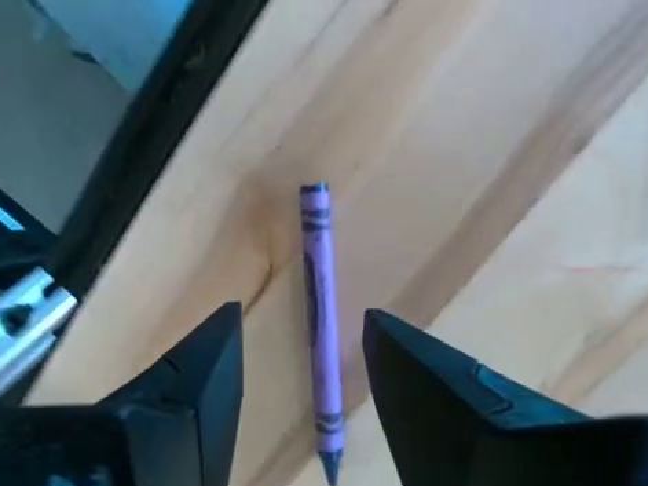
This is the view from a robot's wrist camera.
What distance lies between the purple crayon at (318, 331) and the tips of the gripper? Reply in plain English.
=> The gap from the gripper tips to the purple crayon at (318, 331) is around 0.026 meters.
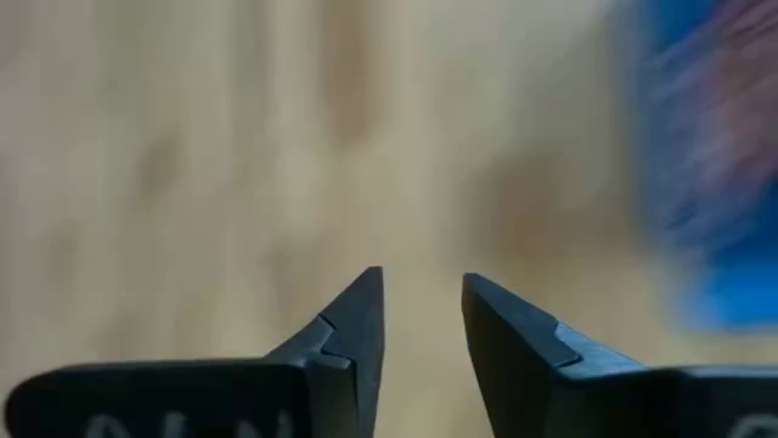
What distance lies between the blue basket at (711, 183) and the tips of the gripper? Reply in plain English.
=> The gap from the gripper tips to the blue basket at (711, 183) is around 0.139 meters.
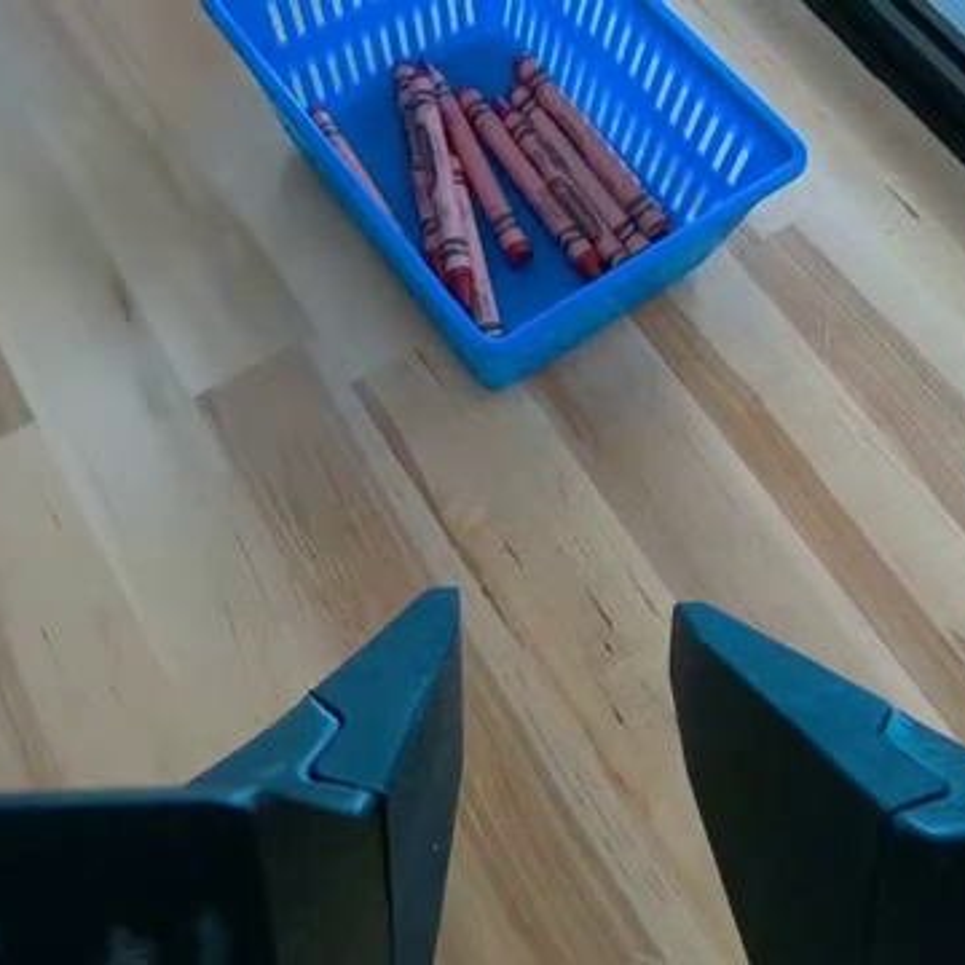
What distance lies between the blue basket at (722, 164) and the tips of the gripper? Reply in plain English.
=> The gap from the gripper tips to the blue basket at (722, 164) is around 0.205 meters.
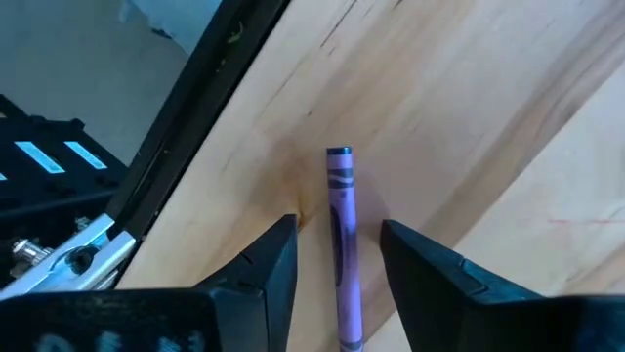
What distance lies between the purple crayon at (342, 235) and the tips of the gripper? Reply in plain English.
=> The gap from the gripper tips to the purple crayon at (342, 235) is around 0.004 meters.
